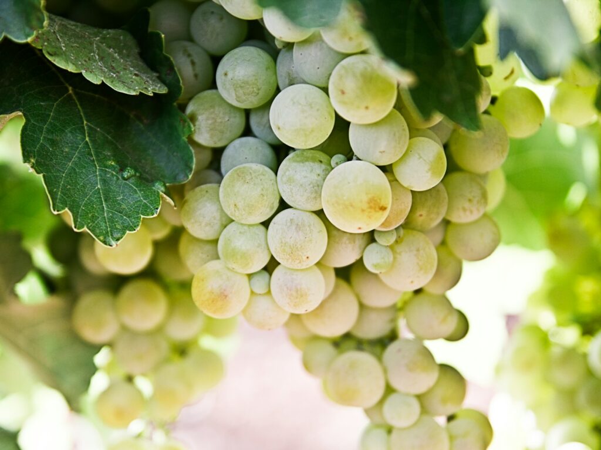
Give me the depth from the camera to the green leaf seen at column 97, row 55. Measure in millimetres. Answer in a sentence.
In camera coordinates, the green leaf seen at column 97, row 55 has a depth of 242 mm.

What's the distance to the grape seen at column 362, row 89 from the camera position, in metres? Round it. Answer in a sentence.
The z-distance from the camera to the grape seen at column 362, row 89 is 0.22 m.

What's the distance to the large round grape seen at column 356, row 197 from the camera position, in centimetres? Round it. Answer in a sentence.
The large round grape seen at column 356, row 197 appears at a camera distance of 23 cm.

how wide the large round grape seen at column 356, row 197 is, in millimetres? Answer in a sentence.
From the image, the width of the large round grape seen at column 356, row 197 is estimated at 16 mm.

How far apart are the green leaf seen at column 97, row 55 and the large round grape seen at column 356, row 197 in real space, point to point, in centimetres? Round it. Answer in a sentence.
distance from the green leaf seen at column 97, row 55 to the large round grape seen at column 356, row 197 is roughly 7 cm

